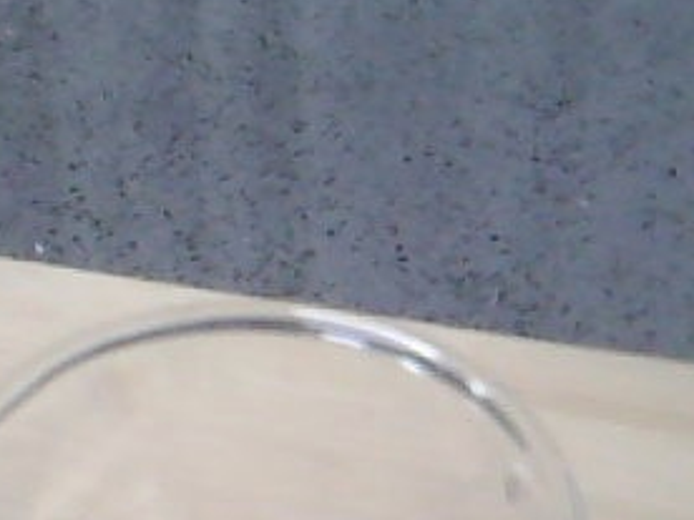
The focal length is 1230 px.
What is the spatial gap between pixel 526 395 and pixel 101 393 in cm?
9.9

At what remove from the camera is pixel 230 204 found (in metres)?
0.280

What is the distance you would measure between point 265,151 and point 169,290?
87mm

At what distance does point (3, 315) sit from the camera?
0.214m

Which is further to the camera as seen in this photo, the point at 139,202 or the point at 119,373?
the point at 139,202

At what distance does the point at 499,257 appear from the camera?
0.260 m

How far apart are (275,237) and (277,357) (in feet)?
0.505

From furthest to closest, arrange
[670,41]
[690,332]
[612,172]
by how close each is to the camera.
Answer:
[670,41], [612,172], [690,332]

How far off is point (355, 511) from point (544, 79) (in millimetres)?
225

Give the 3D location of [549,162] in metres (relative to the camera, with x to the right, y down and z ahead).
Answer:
(0.047, -0.022, 0.293)

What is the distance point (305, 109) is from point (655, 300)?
0.110 meters

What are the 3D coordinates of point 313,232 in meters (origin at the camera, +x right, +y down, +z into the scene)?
(-0.007, -0.006, 0.270)

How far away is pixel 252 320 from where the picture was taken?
11.6cm

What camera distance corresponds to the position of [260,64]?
34.1 centimetres

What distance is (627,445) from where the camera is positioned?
18.5 centimetres

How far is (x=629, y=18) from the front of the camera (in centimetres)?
35.7

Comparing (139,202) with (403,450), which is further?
(139,202)

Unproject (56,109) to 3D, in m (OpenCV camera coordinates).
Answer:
(-0.076, -0.039, 0.321)

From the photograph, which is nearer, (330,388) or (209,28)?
(330,388)

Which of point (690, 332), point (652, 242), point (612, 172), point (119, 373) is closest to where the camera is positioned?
point (119, 373)

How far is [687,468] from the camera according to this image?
0.181 m

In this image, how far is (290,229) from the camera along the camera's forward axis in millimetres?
271
